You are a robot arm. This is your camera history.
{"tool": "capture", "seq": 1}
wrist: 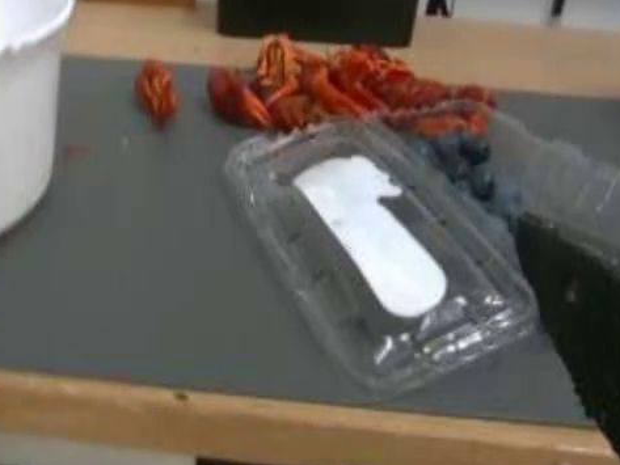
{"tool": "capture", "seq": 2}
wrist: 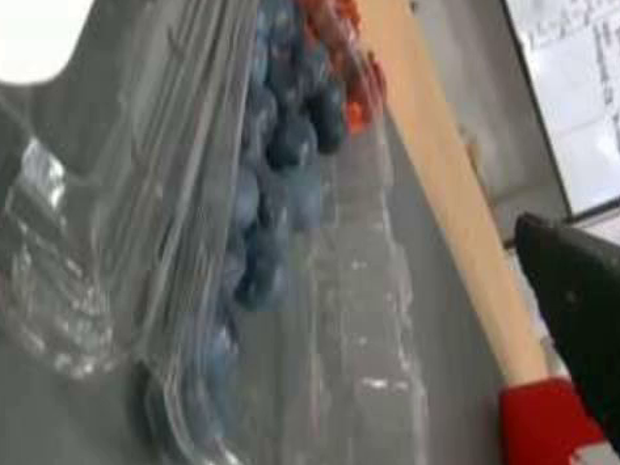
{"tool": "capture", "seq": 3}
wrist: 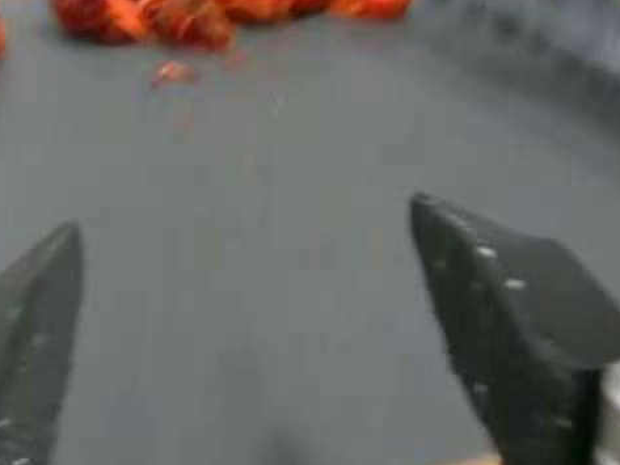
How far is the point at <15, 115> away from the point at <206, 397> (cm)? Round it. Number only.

17

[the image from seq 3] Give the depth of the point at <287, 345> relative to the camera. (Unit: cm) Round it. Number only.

18

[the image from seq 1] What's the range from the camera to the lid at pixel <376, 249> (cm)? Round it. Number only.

35

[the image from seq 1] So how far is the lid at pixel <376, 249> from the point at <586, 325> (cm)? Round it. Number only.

25

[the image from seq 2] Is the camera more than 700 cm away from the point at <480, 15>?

no

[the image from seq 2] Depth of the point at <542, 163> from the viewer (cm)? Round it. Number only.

351

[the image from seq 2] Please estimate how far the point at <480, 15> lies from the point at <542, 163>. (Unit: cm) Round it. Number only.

74

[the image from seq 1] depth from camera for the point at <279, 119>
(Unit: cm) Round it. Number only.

52

